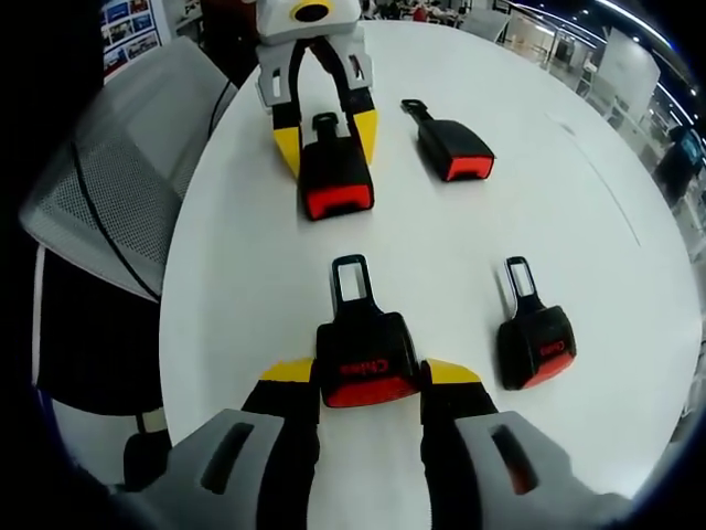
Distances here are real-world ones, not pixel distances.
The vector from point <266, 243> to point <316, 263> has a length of 0.043 meters.
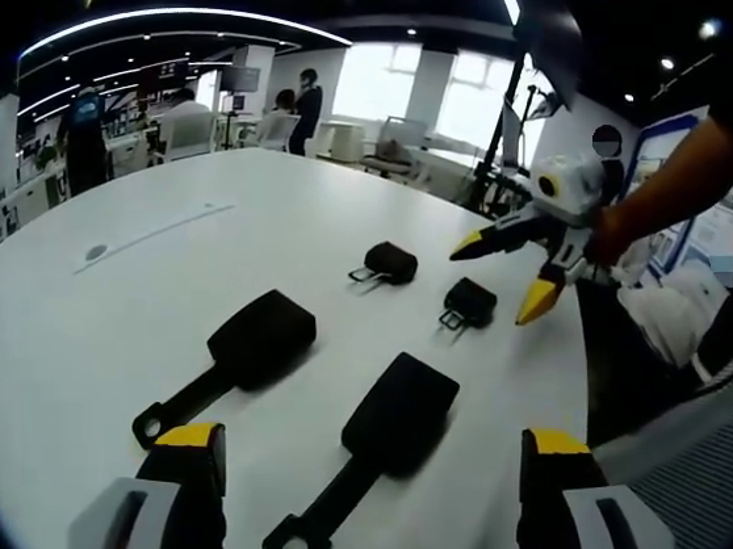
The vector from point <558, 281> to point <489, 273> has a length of 0.162 meters.
